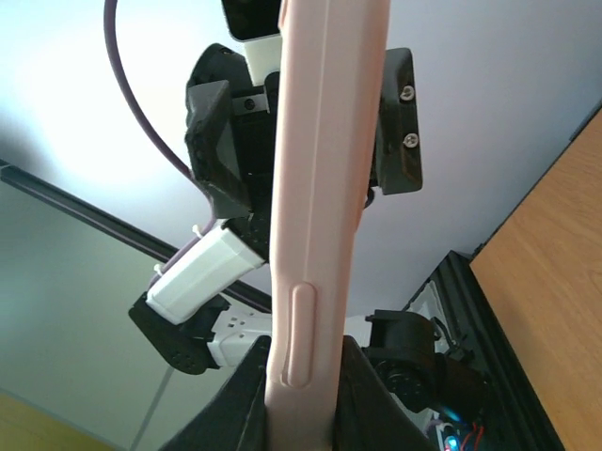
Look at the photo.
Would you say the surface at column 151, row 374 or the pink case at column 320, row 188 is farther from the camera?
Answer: The surface at column 151, row 374
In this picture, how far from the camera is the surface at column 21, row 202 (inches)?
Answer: 31.7 in
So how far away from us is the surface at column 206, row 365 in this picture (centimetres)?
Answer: 45.1 cm
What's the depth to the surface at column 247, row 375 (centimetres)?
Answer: 6.9 cm
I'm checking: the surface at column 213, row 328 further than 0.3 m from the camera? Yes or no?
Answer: Yes
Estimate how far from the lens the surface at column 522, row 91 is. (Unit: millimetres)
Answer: 552 mm
